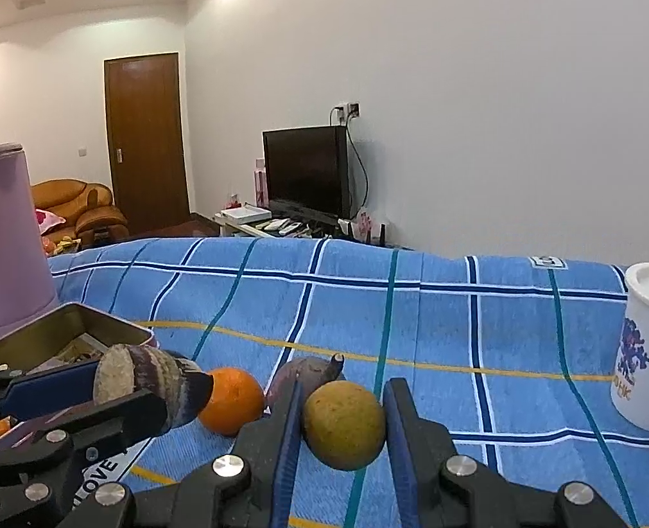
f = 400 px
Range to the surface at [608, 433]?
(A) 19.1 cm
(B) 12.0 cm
(A)
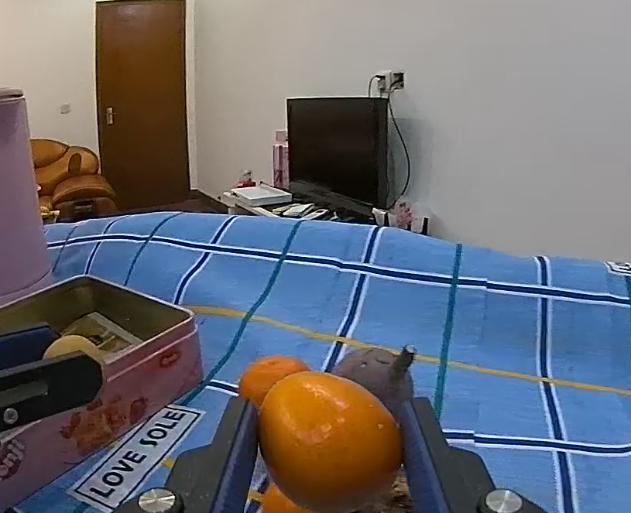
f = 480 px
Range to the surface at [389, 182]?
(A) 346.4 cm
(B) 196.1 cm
(B)
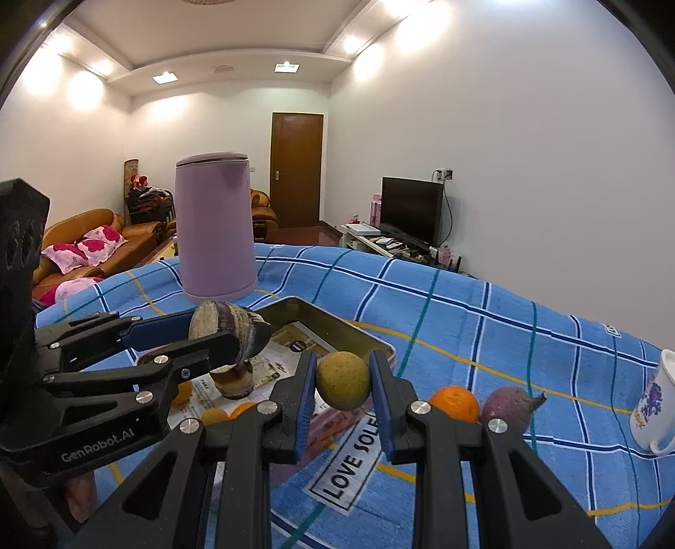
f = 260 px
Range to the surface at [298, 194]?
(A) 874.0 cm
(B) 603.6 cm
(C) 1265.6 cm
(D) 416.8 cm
(D)
